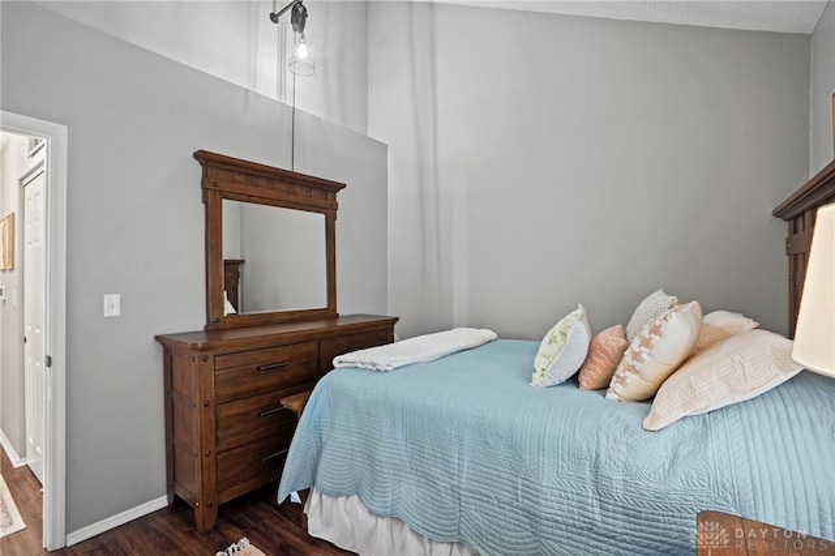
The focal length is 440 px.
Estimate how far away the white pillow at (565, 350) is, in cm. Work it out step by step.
Edge pixels: (582, 305), (540, 387)
Physical size ≈ 36.3 cm
Size in the image = √((582 - 540)² + (387 - 305)²) = 92 px
Depth = focal length × physical size / size in the image = 440 × 36.3 / 92 = 173.6 cm
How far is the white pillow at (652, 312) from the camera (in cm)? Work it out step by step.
Edge pixels: (626, 337), (676, 296)
Physical size ≈ 30.3 cm
Size in the image = √((676 - 626)² + (337 - 296)²) = 65 px
Depth = focal length × physical size / size in the image = 440 × 30.3 / 65 = 205.1 cm
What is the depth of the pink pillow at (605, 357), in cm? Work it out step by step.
Edge pixels: (619, 324), (586, 390)
Physical size ≈ 28.6 cm
Size in the image = √((619 - 586)² + (390 - 324)²) = 74 px
Depth = focal length × physical size / size in the image = 440 × 28.6 / 74 = 170.1 cm
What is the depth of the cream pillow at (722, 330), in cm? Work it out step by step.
Edge pixels: (696, 348), (758, 323)
Physical size ≈ 26.1 cm
Size in the image = √((758 - 696)² + (348 - 323)²) = 67 px
Depth = focal length × physical size / size in the image = 440 × 26.1 / 67 = 171.4 cm
